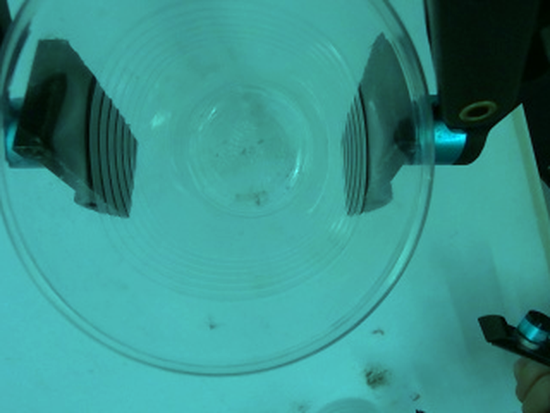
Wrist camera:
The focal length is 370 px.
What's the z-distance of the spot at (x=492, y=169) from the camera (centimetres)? 25.9
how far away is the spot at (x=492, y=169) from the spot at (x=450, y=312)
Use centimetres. 12.5
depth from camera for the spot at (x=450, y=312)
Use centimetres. 30.9
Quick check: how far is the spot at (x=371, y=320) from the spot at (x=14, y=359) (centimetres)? 28.6
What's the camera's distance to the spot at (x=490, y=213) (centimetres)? 27.3
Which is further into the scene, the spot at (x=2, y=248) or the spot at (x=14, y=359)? spot at (x=14, y=359)
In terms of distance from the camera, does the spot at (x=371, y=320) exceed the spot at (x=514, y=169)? Yes.
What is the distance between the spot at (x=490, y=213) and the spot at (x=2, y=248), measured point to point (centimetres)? 34.6
